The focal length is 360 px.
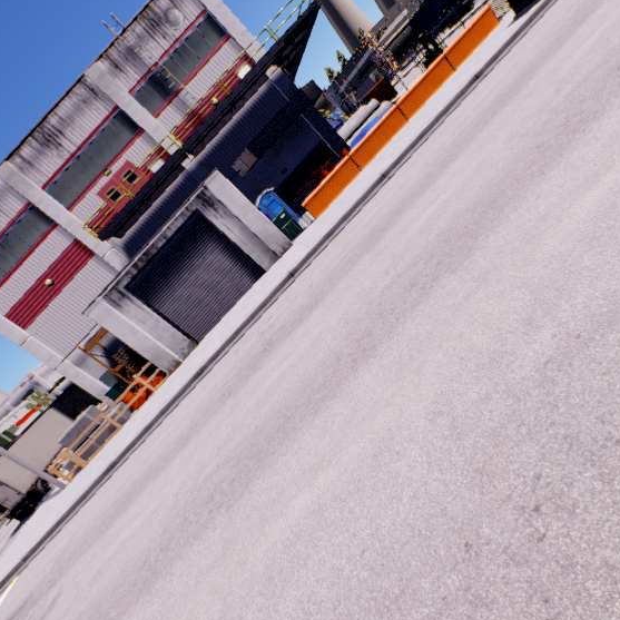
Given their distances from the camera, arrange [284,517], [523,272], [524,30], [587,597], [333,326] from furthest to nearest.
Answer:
[524,30] > [333,326] > [284,517] > [523,272] > [587,597]

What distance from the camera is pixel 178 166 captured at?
2279cm

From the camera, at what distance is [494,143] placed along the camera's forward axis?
757cm

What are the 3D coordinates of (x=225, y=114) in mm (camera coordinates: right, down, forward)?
(-5379, -12525, 22253)

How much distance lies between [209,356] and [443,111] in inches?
497

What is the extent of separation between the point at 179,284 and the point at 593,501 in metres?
17.3

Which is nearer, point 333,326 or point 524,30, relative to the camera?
point 333,326

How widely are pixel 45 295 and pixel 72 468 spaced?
1160 cm

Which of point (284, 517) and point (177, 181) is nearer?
point (284, 517)

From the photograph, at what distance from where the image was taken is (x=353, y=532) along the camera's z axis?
3.55 meters

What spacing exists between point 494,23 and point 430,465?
2177 cm

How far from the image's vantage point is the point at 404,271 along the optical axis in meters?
6.63

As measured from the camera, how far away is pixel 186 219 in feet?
53.8

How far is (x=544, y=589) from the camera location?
220cm

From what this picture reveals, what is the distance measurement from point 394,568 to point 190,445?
7160mm

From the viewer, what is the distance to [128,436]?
1492cm

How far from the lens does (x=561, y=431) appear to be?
8.91 ft

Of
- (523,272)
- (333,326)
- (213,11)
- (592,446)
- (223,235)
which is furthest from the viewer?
(213,11)

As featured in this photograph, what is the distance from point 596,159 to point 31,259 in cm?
2826

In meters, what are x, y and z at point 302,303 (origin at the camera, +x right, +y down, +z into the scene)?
(-0.22, -0.21, 10.26)

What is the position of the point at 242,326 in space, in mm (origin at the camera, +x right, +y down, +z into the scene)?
(-2542, 598, 13441)

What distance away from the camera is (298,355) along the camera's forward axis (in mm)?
7720

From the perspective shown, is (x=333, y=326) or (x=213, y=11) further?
(x=213, y=11)
